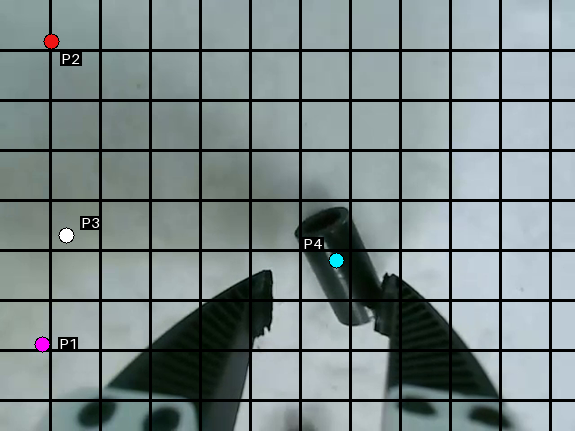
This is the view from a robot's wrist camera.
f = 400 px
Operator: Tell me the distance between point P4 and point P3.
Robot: Roughly 0.078 metres
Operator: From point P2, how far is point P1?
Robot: Roughly 0.089 metres
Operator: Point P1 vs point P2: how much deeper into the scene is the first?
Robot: Roughly 0.024 metres
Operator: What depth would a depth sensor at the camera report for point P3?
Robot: Roughly 0.117 metres
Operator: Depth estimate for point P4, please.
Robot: Roughly 0.113 metres
